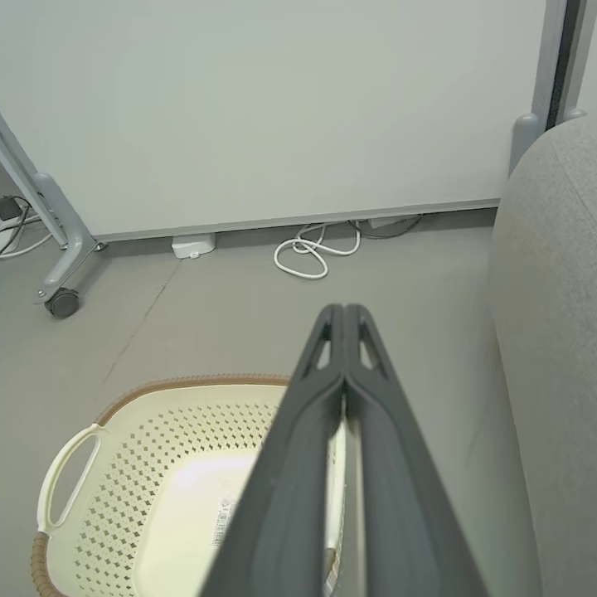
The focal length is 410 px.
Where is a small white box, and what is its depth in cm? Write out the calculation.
Position in the image: (190, 245)
Opposite edges: (172, 248), (215, 244)
Size in pixels = √((215 - 172)² + (248 - 244)²) = 43 px
True size ≈ 9.5 cm
Distance = focal length · true size / size in pixels = 410 · 9.5 / 43 = 90.6 cm
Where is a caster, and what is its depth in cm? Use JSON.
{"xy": [65, 301], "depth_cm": 83.3}
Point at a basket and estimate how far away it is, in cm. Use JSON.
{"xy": [128, 546], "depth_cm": 46.2}
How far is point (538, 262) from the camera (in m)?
0.353
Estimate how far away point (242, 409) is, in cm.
49.6
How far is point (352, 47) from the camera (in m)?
0.628
